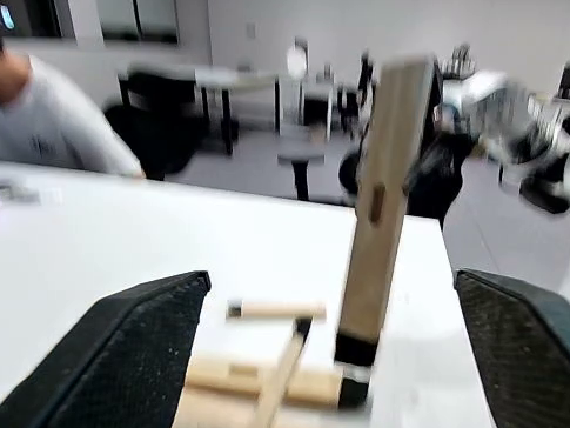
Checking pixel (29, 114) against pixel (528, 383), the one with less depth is pixel (528, 383).
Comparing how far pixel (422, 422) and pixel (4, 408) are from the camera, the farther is pixel (422, 422).
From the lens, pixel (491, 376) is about 7.0 centimetres away.
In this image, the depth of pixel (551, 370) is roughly 5.3 centimetres.
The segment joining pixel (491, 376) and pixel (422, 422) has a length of 31.9 centimetres.
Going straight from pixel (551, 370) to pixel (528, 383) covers 0.6 centimetres.
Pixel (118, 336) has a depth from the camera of 6.1 centimetres.
